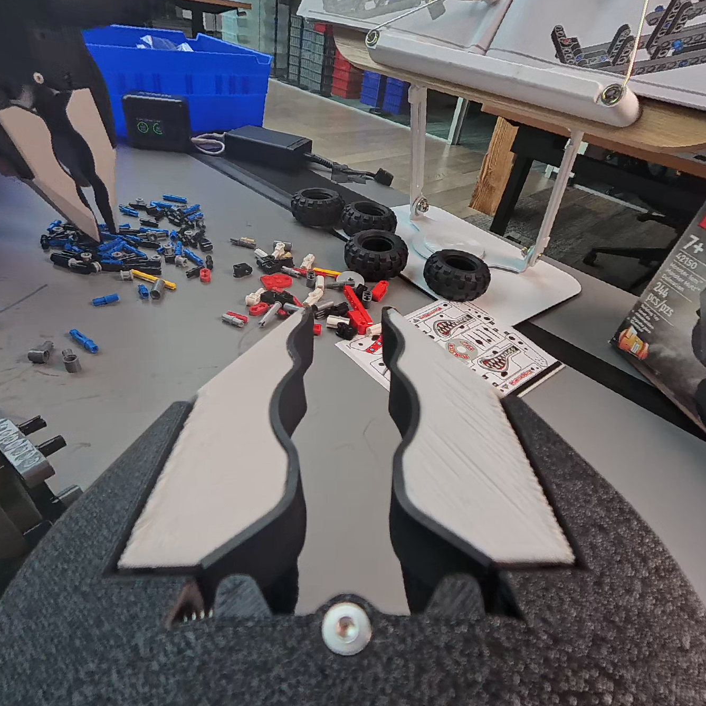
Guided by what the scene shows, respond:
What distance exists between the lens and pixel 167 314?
11.66 inches

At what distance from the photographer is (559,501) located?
0.237 ft

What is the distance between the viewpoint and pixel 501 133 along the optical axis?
91.36 inches

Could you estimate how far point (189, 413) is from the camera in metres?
0.090

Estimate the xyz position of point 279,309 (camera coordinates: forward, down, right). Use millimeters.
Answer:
(310, -32, -54)

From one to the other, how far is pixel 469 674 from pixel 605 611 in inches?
0.91

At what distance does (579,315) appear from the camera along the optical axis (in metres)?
0.381

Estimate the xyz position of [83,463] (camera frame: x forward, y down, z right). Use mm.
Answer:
(200, 52, -128)

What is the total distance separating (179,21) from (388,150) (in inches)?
78.22

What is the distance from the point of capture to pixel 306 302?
1.052 ft

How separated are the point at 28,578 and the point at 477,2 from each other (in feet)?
1.313

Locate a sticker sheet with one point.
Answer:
(464,347)

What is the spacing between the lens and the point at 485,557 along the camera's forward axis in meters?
0.064

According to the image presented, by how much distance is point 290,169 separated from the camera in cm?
57.3

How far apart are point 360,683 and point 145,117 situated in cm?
63.7
